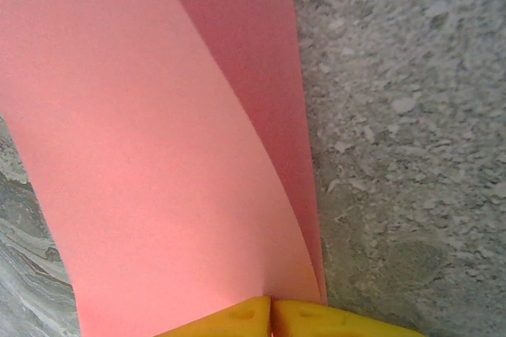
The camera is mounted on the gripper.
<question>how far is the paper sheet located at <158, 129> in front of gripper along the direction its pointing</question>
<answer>1.0 cm</answer>
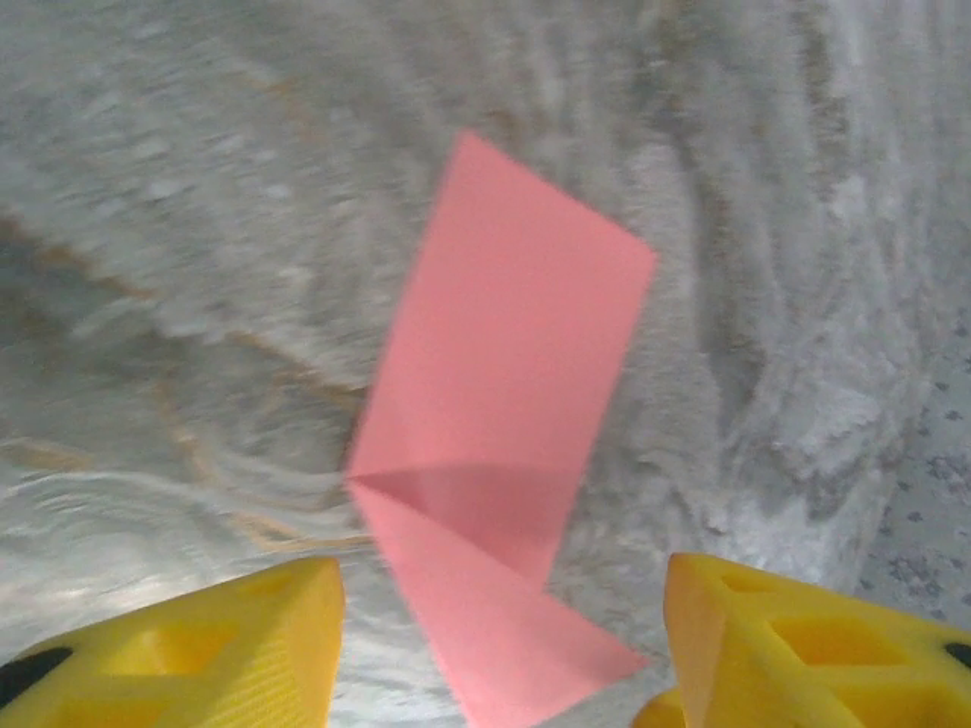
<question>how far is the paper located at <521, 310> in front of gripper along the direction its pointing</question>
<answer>10.5 cm</answer>
